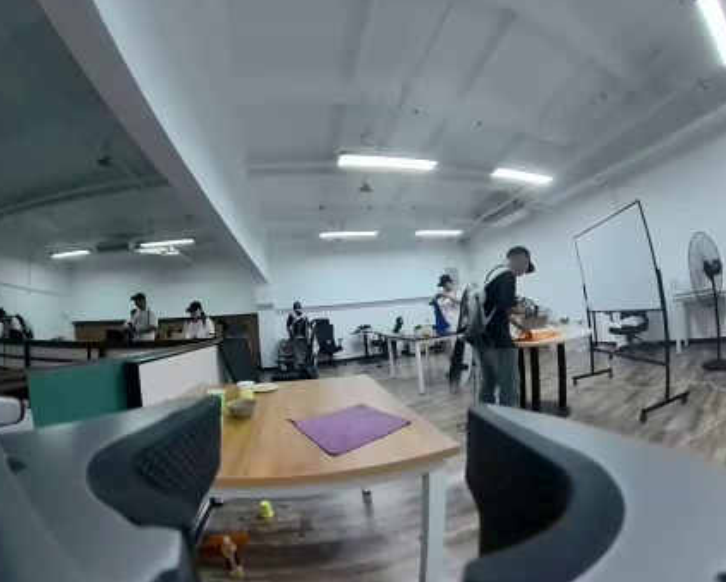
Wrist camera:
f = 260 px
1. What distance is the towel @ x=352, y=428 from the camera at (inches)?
Approximately 30.0 inches.
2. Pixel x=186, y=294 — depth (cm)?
Approximately 503.9 centimeters.
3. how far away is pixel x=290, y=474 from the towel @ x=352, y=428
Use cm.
Approximately 29.1 centimeters.
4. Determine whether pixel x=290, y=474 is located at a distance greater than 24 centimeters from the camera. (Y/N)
Y.
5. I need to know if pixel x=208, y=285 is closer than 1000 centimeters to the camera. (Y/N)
Y.
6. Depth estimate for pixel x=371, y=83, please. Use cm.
Approximately 239.9 centimeters.
